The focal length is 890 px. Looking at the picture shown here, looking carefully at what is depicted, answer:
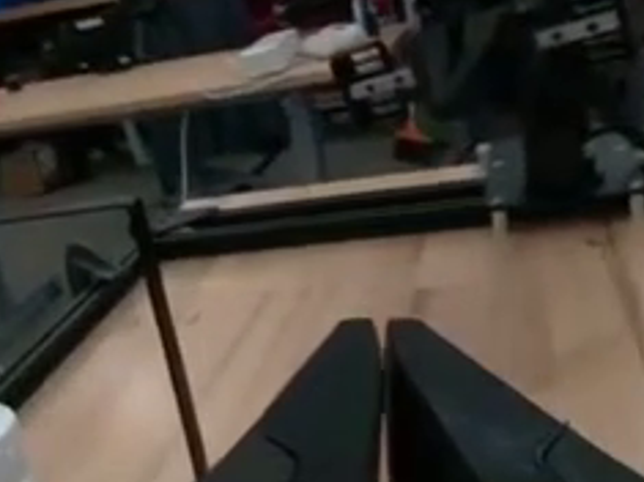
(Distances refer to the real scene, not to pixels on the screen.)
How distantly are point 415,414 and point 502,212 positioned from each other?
0.658 metres

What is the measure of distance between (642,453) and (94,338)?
1.350ft

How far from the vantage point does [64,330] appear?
0.654m

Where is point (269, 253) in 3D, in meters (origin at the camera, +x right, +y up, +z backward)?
(-0.046, -0.010, -0.777)

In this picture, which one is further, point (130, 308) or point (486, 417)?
point (130, 308)

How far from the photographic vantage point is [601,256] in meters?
0.639

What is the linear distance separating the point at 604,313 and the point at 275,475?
52.3 cm

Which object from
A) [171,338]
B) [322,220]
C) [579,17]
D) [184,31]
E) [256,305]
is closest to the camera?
[171,338]

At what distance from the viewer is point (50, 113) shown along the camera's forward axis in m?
2.323

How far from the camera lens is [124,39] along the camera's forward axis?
295.4cm

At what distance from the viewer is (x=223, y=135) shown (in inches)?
138.89

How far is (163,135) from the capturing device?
344.3cm

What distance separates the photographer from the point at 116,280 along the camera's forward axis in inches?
28.80

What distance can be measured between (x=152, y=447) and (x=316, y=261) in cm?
27.1

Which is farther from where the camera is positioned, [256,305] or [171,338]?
[256,305]

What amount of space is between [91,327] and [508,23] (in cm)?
38.8

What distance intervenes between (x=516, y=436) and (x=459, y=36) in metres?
0.469

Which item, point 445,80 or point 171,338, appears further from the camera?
point 445,80

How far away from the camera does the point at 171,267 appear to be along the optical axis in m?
0.794

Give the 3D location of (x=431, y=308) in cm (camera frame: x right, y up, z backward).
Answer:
(7.5, -4.6, -61.2)

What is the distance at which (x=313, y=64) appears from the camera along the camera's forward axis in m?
2.229

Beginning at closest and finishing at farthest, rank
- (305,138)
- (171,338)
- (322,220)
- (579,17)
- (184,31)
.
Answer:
(171,338) < (579,17) < (322,220) < (305,138) < (184,31)

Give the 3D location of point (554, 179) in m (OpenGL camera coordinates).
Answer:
(0.188, 0.050, -0.720)
